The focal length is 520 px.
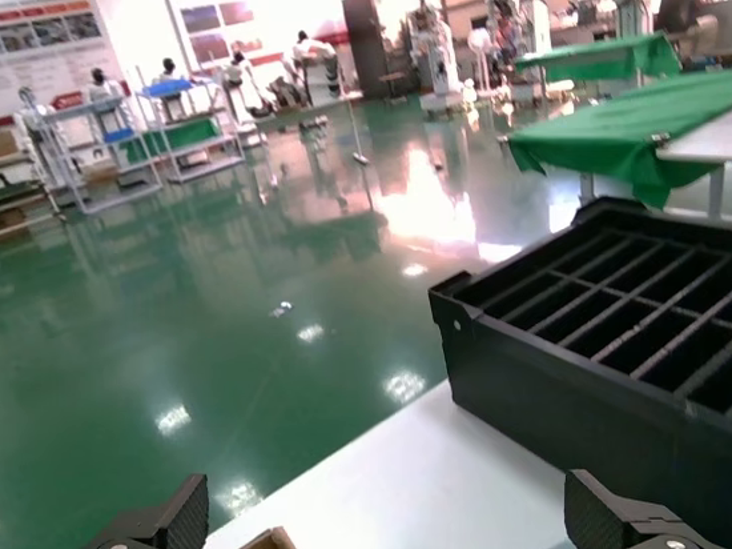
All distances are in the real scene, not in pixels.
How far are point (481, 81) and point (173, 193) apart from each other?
12.917 ft

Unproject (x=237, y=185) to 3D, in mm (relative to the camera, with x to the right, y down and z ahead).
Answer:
(-1389, -958, 5654)

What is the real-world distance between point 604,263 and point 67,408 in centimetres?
259.5

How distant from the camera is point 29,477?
208.5 centimetres

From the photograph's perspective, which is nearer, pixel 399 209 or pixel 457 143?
pixel 399 209

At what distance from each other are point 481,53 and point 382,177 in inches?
103.75

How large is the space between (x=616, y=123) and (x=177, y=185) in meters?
5.42

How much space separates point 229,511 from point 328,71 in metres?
3.71

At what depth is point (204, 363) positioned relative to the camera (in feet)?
8.56

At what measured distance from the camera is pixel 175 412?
7.523ft

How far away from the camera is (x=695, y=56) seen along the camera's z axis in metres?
5.11

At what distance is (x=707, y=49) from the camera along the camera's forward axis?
5.08 metres

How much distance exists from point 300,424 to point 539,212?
209.4 centimetres

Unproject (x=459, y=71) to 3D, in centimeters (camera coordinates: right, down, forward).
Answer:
(121.7, -263.1, 672.0)

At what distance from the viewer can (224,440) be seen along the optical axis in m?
2.06

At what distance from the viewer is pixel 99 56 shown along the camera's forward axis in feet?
19.88

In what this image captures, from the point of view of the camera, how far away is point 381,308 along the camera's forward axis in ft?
8.93

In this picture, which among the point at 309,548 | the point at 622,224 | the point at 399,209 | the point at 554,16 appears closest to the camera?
the point at 309,548

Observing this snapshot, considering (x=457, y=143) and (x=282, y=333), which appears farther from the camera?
(x=457, y=143)

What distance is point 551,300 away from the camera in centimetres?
60.5

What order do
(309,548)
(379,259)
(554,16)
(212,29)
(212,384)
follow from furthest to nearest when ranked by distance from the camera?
1. (212,29)
2. (554,16)
3. (379,259)
4. (212,384)
5. (309,548)

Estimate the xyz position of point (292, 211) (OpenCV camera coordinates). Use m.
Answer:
(-0.636, -0.545, 4.516)

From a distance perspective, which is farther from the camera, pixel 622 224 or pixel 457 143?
pixel 457 143
